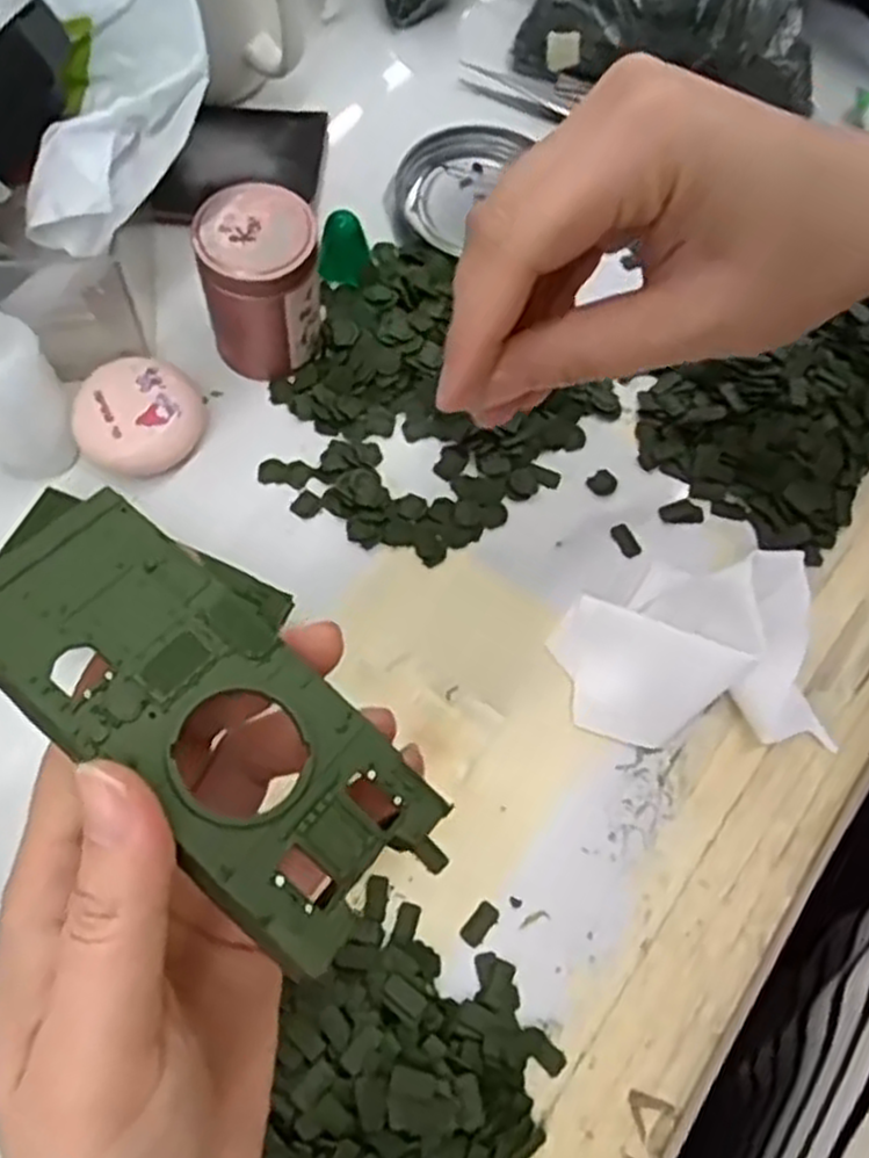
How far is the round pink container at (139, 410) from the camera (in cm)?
34.7
